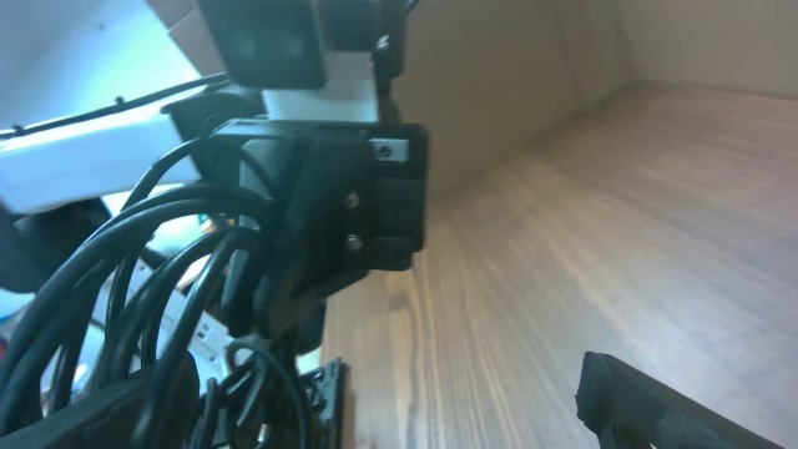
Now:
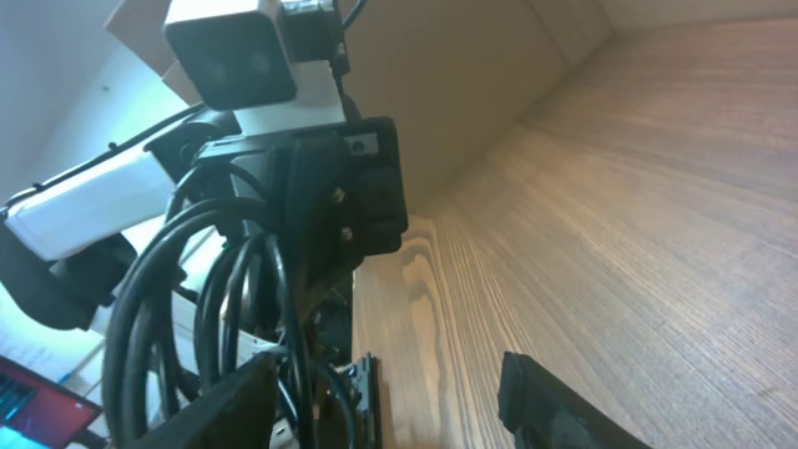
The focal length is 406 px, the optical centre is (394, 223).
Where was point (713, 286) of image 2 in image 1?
[711, 361]
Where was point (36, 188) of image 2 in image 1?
[16, 131]
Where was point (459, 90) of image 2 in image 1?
[473, 106]
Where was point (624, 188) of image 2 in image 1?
[627, 240]
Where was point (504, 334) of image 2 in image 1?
[486, 368]
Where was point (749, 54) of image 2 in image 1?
[769, 131]
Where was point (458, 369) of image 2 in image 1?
[432, 395]
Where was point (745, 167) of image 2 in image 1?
[754, 245]
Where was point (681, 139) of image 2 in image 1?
[692, 202]
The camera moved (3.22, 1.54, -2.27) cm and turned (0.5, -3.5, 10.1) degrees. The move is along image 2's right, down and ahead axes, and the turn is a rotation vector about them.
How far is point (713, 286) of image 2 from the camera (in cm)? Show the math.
In image 1: (711, 361)
Lens distortion: small
Without the rotation = (711, 361) rotated by (-0.5, 3.5, -10.1) degrees = (775, 309)
Parallax in x = 775 - 713 = 62 px
Pixels from centre = 775 - 394 = 381 px
Depth = (focal length * move right - pixels from centre * move ahead) / parallax = (406 * 3.22 - 381 * (-2.27)) / 62 = (1307.32 - (-864.87)) / 62 = 2172.19 / 62 = 35.0 cm
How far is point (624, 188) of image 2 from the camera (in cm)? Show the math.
In image 1: (627, 240)
Lens distortion: small
Without the rotation = (627, 240) rotated by (-0.5, 3.5, -10.1) degrees = (661, 199)
Parallax in x = 661 - 624 = 37 px
Pixels from centre = 661 - 394 = 267 px
Depth = (focal length * move right - pixels from centre * move ahead) / parallax = (406 * 3.22 - 267 * (-2.27)) / 37 = (1307.32 - (-606.09)) / 37 = 1913.41 / 37 = 51.7 cm
